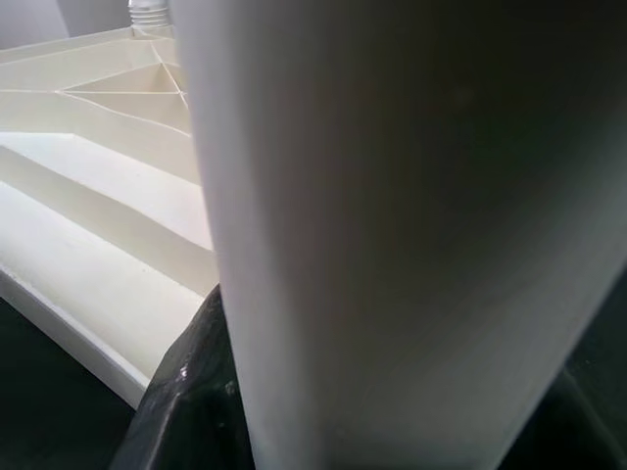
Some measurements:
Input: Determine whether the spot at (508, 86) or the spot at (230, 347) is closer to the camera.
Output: spot at (508, 86)
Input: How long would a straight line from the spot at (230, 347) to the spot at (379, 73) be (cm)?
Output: 4.6
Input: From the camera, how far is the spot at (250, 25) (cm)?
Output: 4.3
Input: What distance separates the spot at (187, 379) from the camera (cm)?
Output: 5.8
